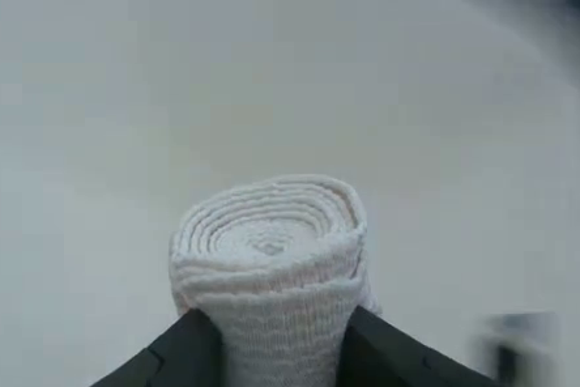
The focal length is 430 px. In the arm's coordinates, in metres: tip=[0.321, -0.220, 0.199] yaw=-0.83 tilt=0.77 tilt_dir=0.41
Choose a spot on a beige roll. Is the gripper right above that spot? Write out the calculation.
Beige roll: at (269, 268)
Where the gripper would land: (273, 311)
Gap right in the image ≈ -0.011 m
Gap up in the image ≈ 0.004 m
Image right, in the arm's axes = (cos(yaw), sin(yaw)) = (cos(-0.83), sin(-0.83)) = (0.675, -0.738)
Image up, in the arm's axes = (-sin(yaw), cos(yaw)) = (0.738, 0.675)
Move = gap right × image right + gap up × image up = -0.011 × (0.675, -0.738) + 0.004 × (0.738, 0.675) = (-0.004, 0.011) m
Goal = tip + move = (0.321, -0.220) + (-0.004, 0.011) = (0.317, -0.209) m
Length of the move = √((-0.004)² + 0.011²) = 0.012 m
Lined up (within 0.02 m)? 0.012 < 0.02, so yes
